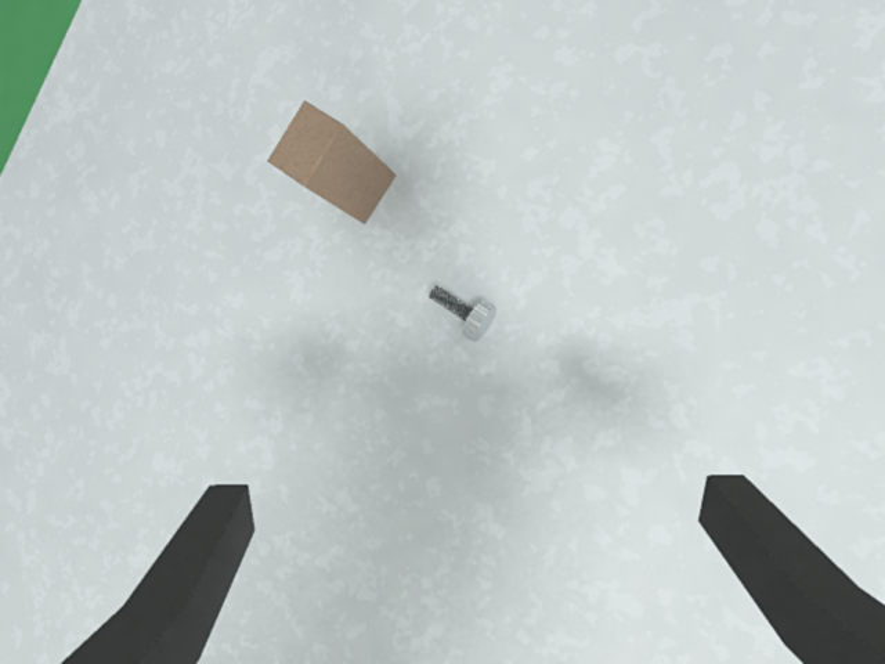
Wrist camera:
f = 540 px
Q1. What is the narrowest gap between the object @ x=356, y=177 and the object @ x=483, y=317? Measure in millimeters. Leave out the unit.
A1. 55

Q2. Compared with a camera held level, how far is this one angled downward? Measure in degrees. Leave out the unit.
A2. 72

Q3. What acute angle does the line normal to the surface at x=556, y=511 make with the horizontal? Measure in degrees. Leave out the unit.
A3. 90

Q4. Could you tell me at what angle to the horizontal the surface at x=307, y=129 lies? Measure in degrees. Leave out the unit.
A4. 0

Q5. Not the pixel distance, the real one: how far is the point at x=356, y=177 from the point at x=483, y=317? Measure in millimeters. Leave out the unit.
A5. 88

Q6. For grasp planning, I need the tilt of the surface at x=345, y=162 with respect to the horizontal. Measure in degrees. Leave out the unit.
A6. 90

